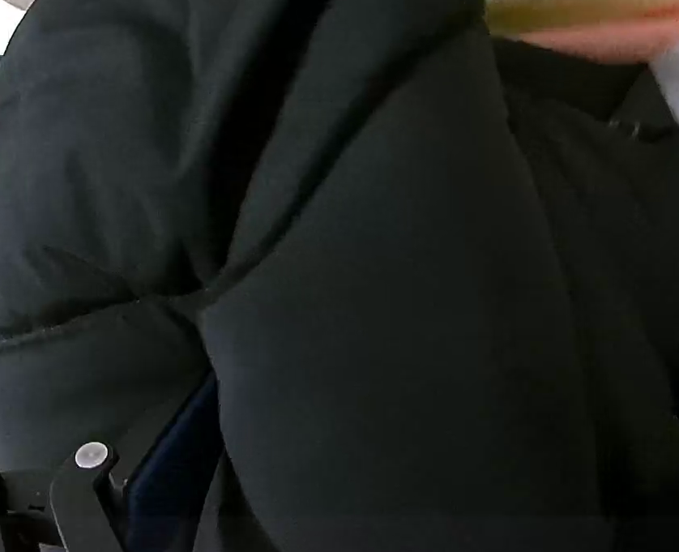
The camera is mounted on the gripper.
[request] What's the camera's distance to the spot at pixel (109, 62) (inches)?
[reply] The camera is 4.3 in from the spot at pixel (109, 62).
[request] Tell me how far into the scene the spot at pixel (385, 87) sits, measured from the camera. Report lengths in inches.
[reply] Somewhere near 3.0 in.
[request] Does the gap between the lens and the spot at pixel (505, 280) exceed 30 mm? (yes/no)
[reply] yes
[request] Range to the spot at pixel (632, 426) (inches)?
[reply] Looks like 3.0 in.
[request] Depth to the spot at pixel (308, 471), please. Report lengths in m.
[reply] It's 0.072 m away.
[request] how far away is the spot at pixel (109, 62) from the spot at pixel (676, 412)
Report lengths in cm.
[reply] Around 15.8 cm, point to point.
